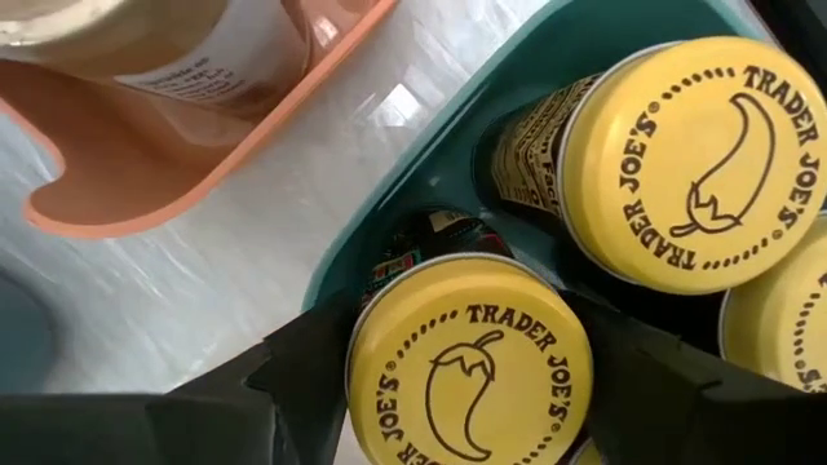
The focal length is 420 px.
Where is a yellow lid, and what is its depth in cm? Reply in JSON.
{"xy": [469, 385], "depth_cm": 7.8}
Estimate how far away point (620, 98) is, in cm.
7.9
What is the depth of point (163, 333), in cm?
18.6
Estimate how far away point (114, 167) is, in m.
0.130
